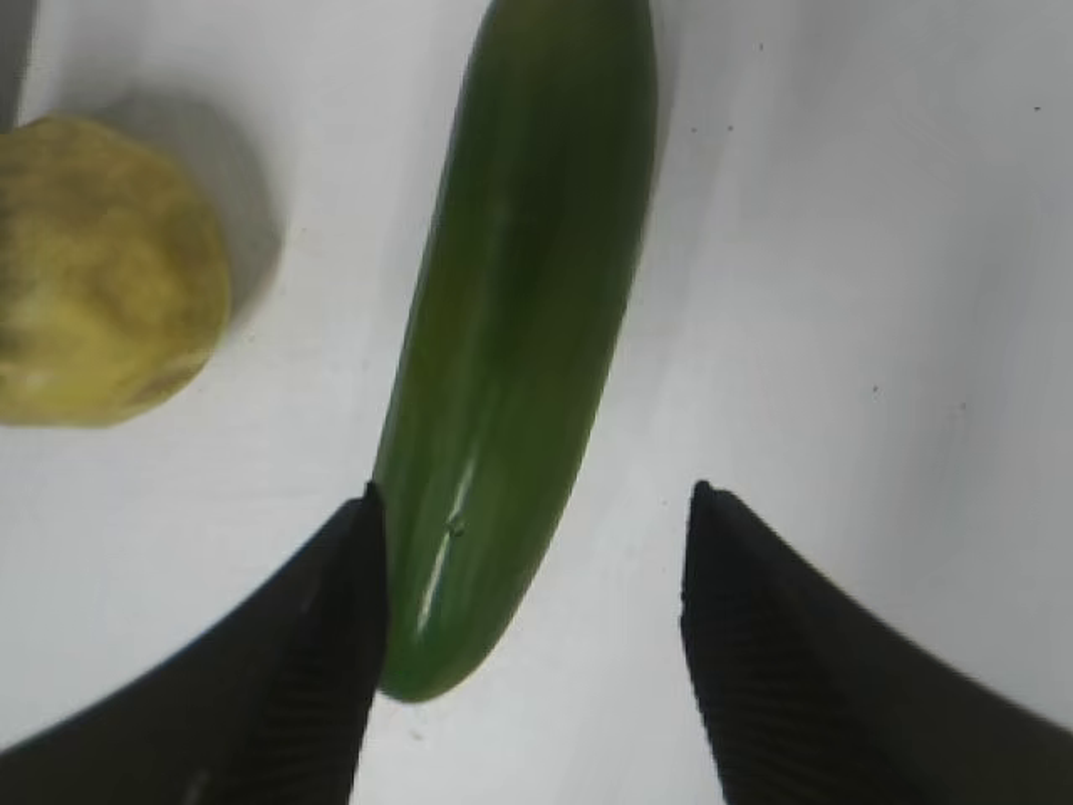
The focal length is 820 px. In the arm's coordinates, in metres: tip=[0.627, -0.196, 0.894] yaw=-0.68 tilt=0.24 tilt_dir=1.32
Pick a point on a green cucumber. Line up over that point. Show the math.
Green cucumber: pixel (533, 238)
Spot straight below the gripper: (555, 426)
Offset right in the image: about -0.004 m
Offset up in the image: about 0.042 m
Image right, in the arm's axes = (cos(yaw), sin(yaw)) = (cos(-0.68), sin(-0.68)) = (0.778, -0.629)
Image up, in the arm's axes = (-sin(yaw), cos(yaw)) = (0.629, 0.778)
Move = offset right * image right + offset up * image up = -0.004 * (0.778, -0.629) + 0.042 * (0.629, 0.778) = (0.023, 0.035) m
New position = tip + move = (0.627, -0.196) + (0.023, 0.035) = (0.650, -0.161) m
Distance to move = sqrt(0.023^2 + 0.035^2) = 0.042 m
Lined up to begin with (within 0.02 m)? 0.042 >= 0.02, so no
